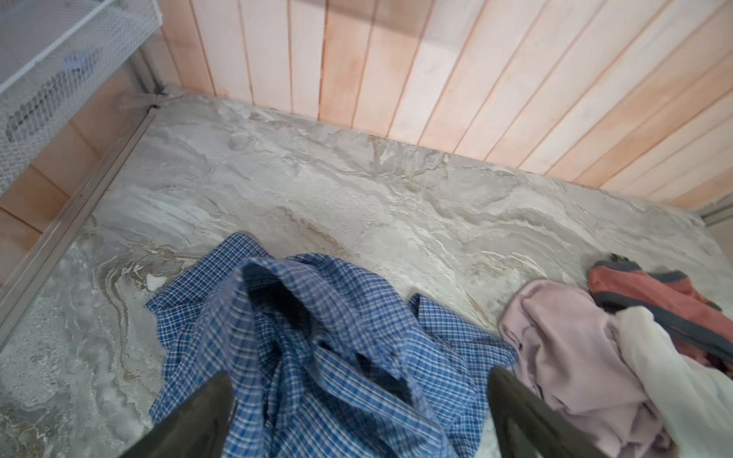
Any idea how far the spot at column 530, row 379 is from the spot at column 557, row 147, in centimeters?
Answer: Approximately 41.5 centimeters.
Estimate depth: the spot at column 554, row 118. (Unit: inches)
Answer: Depth: 17.9 inches.
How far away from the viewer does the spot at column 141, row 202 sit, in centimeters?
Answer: It's roughly 33.5 centimeters from the lens.
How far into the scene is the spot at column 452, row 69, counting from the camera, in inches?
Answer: Around 15.9 inches.
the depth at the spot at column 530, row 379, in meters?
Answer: 0.317 meters from the camera.
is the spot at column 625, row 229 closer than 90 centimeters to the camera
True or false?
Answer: True
